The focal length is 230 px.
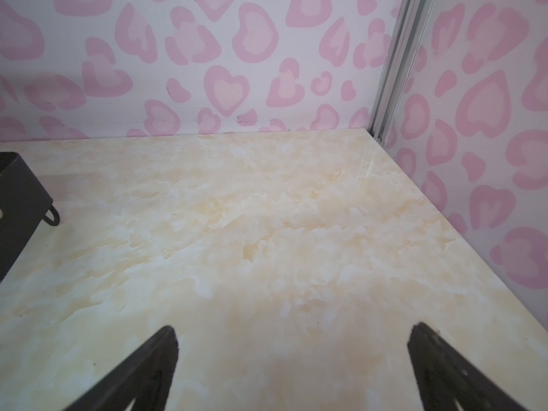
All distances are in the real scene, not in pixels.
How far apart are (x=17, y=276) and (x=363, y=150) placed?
17.12 inches

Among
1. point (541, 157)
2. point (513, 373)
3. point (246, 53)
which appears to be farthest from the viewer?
point (246, 53)

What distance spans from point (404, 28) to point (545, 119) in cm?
24.3

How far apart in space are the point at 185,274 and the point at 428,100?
1.380ft

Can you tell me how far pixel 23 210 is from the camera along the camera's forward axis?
0.749 ft

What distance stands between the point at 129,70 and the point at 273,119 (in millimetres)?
232

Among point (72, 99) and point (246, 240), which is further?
point (72, 99)

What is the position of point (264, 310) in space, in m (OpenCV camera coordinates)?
(-0.007, 0.082, 0.196)

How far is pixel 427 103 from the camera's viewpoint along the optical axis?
0.363 metres

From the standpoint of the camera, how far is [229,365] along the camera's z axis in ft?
0.551

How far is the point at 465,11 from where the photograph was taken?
0.291 metres

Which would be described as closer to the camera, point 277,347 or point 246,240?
point 277,347

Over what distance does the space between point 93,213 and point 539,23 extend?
50.7cm

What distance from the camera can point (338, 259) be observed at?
0.232 m

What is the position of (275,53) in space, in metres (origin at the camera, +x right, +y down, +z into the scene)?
(0.004, -0.230, 0.380)

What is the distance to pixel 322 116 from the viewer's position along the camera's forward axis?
0.453 metres

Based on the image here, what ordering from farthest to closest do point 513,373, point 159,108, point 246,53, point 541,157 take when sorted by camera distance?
point 159,108 → point 246,53 → point 541,157 → point 513,373

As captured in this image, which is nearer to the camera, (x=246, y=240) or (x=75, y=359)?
(x=75, y=359)

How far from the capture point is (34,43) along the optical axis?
338mm

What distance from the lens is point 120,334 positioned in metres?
0.184

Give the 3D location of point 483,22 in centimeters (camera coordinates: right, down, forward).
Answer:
(26.0, -21.2, 27.0)

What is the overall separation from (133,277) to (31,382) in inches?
3.10

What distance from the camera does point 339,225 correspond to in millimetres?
265
